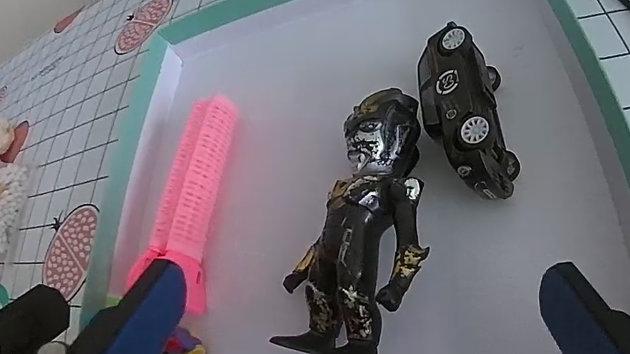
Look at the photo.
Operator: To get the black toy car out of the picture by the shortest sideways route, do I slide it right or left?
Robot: right
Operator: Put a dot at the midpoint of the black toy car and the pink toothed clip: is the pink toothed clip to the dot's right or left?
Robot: left
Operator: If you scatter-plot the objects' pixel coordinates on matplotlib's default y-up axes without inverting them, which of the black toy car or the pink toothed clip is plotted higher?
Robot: the pink toothed clip
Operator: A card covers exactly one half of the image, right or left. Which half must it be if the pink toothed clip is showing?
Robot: right
